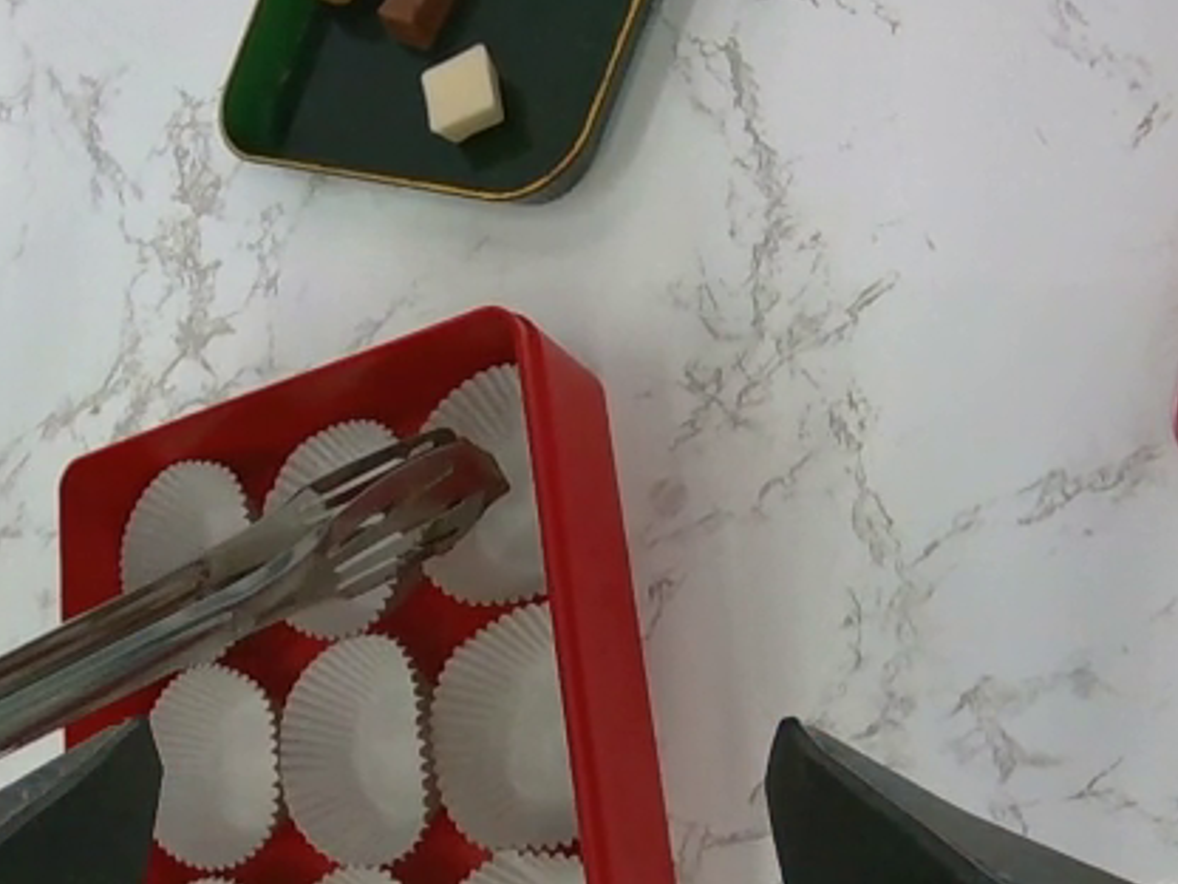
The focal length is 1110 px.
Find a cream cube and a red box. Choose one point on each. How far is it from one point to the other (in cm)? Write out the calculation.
Cream cube: at (460, 86), depth ≈ 41.1 cm
Red box: at (392, 383), depth ≈ 38.1 cm
Offset in the image plane ≈ 11.9 cm
Depth offset = 41.1 - 38.1 = 3.0 cm
Distance = √(offset in the image plane² + depth offset²) = √(11.9² + 3.0²) = 12.3 cm
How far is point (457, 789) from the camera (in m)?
0.358
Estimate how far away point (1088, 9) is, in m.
0.328
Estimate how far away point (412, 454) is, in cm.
33.2
